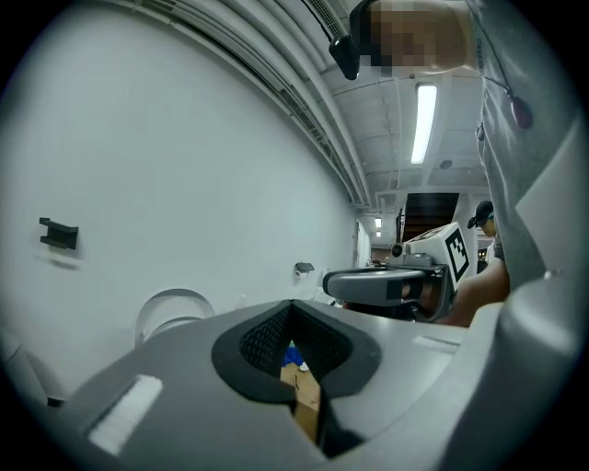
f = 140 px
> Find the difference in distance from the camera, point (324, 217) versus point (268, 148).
about 92.8 cm
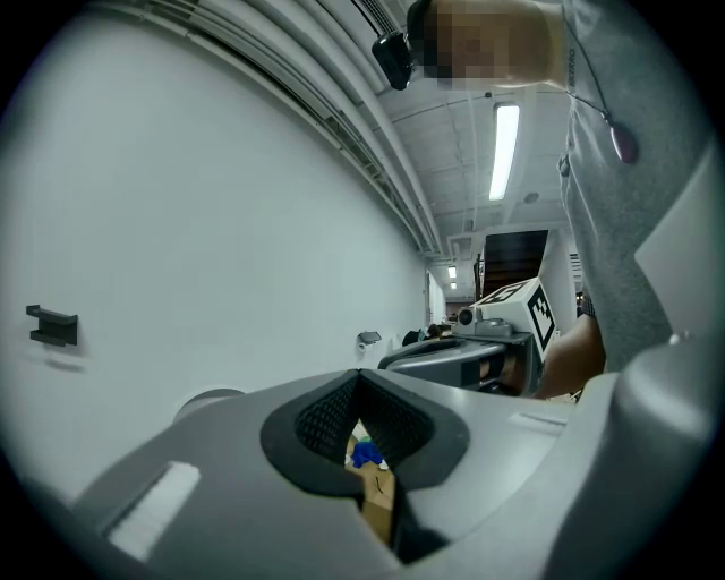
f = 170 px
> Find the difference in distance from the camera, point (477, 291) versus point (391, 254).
about 186.1 cm
